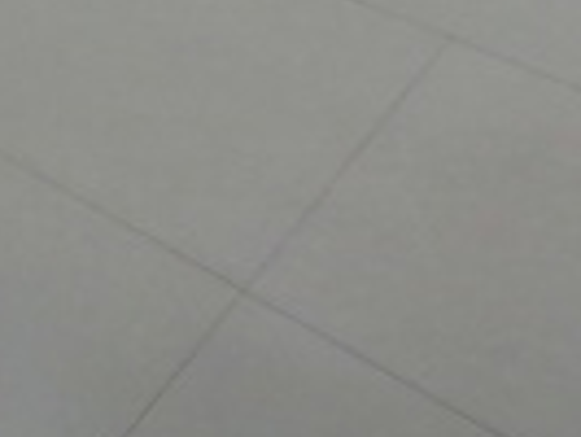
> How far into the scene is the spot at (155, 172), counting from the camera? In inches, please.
9.8 in.
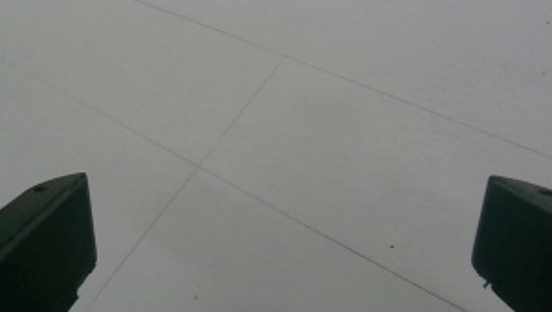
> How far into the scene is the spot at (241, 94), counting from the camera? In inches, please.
9.6 in.
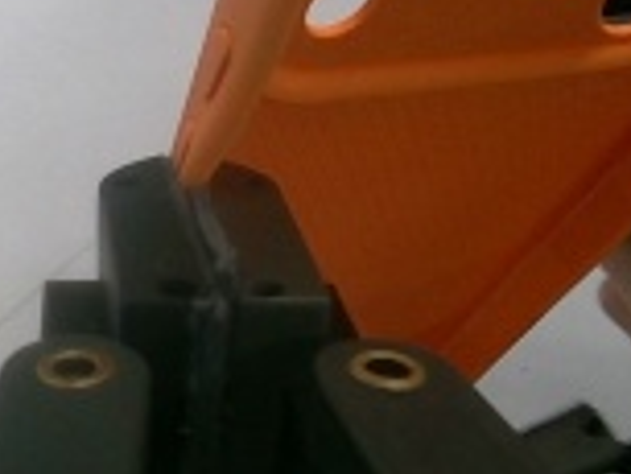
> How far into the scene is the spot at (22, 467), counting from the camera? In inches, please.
2.5 in.
